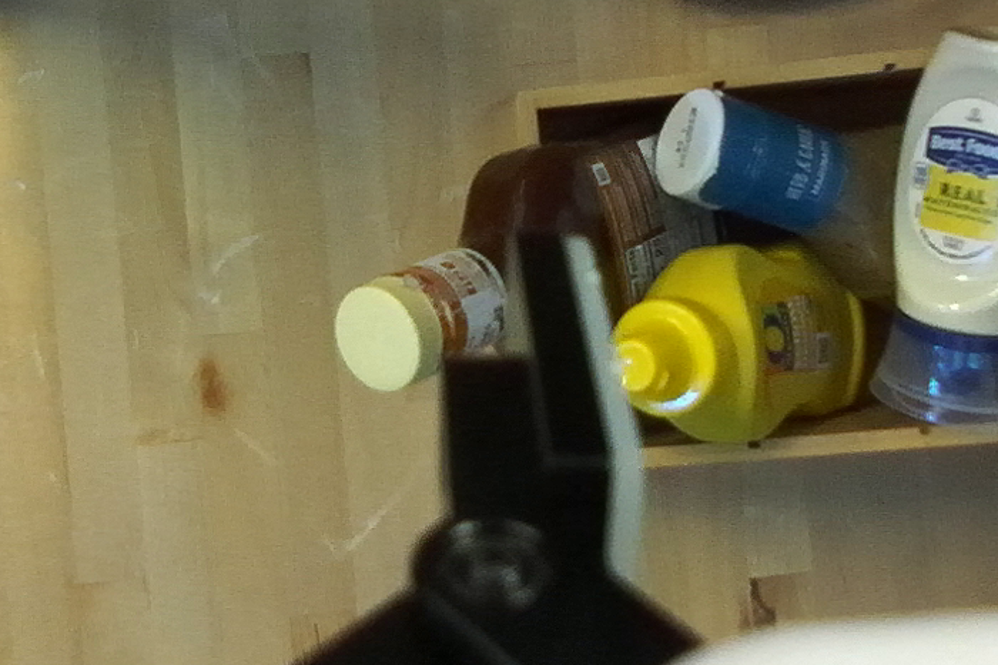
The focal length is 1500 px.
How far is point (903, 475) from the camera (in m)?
0.647
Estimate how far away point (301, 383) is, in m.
0.623
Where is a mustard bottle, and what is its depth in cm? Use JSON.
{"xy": [739, 351], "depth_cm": 52.2}
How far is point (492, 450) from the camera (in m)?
0.139
